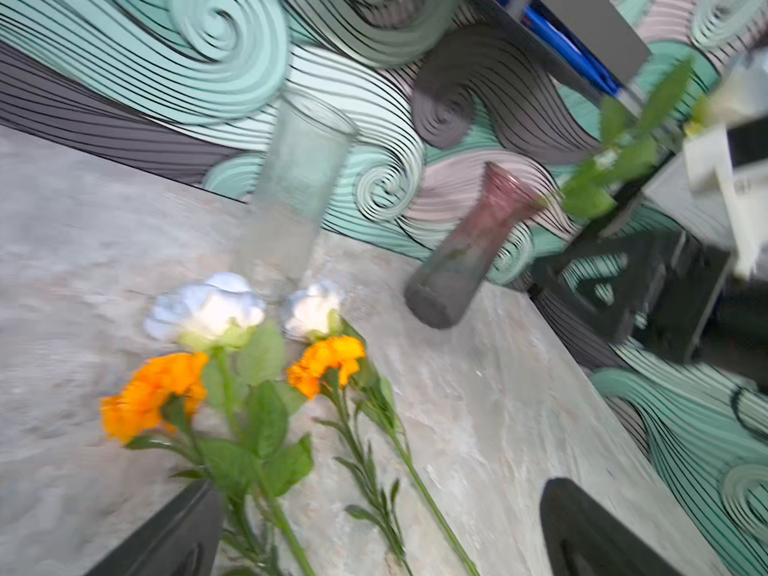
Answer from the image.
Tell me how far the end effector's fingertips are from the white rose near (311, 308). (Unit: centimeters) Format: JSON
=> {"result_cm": 27.3}
